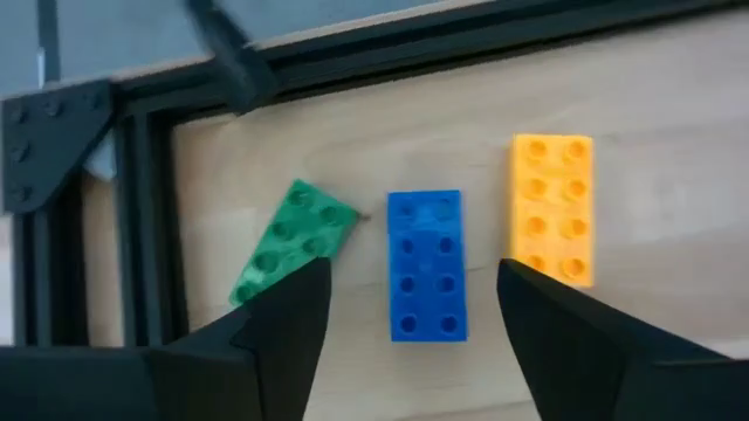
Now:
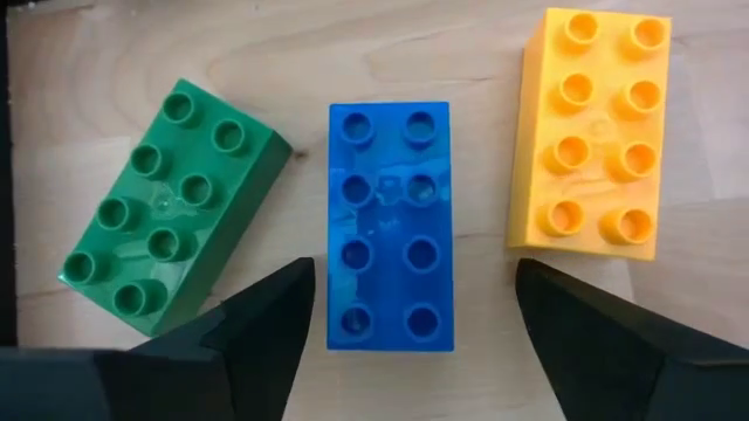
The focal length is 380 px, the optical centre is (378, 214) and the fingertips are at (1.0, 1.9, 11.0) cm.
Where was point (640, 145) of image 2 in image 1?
[576, 219]
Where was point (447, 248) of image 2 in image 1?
[462, 281]
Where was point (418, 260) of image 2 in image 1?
[445, 287]
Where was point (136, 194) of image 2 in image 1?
[275, 249]
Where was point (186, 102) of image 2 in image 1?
[301, 194]
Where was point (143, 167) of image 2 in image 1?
[278, 233]
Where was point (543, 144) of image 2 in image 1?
[520, 221]
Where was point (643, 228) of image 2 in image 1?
[580, 269]
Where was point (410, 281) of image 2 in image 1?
[440, 300]
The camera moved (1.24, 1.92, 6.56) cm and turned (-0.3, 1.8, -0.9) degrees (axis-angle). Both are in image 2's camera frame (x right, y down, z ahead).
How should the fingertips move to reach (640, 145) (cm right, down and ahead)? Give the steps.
Same point in image 1: (576, 219)
Lens distortion: small
With the camera's turn undone = (576, 219) rotated by (0.3, -1.8, 0.9) degrees = (561, 220)
Parallax in x = 561 − 640 = -79 px
Pixels from centre = 561 − 378 = 183 px
Depth = (focal length × move right − pixels from centre × move ahead) ÷ parallax = (380 × 1.24 − 183 × 6.56) ÷ (-79) = (471.2 − 1200.48) ÷ (-79) = -729.28 ÷ (-79) = 9.2 cm
Right of the camera = (x − centre x) × depth ÷ focal length = (640 − 378) × 9.2 ÷ 380 = 6.3 cm
Down from the camera = (y − centre y) × depth ÷ focal length = (145 − 214) × 9.2 ÷ 380 = -1.7 cm
Offset = (right, down, depth) − fingertips = (6.3, -1.7, 9.2) − (1.0, 1.9, 11.0) = (5.3, -3.6, -1.8) cm
If I closed now, would that point be between the fingertips? no
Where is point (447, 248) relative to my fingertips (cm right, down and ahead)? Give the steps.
Same point in image 1: (462, 281)
Lens distortion: small
With the camera's turn undone = (462, 281) rotated by (0.3, -1.8, 0.9) degrees = (448, 280)
Parallax in y = 280 − 248 = 32 px
Pixels from centre = 280 − 214 = 66 px
Depth = (focal length × move down − pixels from centre × move ahead) ÷ parallax = (380 × 1.92 − 66 × 6.56) ÷ 32 = (729.6 − 432.96) ÷ 32 = 296.64 ÷ 32 = 9.3 cm
Right of the camera = (x − centre x) × depth ÷ focal length = (447 − 378) × 9.3 ÷ 380 = 1.7 cm
Down from the camera = (y − centre y) × depth ÷ focal length = (248 − 214) × 9.3 ÷ 380 = 0.8 cm
Offset = (right, down, depth) − fingertips = (1.7, 0.8, 9.3) − (1.0, 1.9, 11.0) = (0.7, -1.1, -1.7) cm
If I closed now, would that point be between the fingertips? maybe
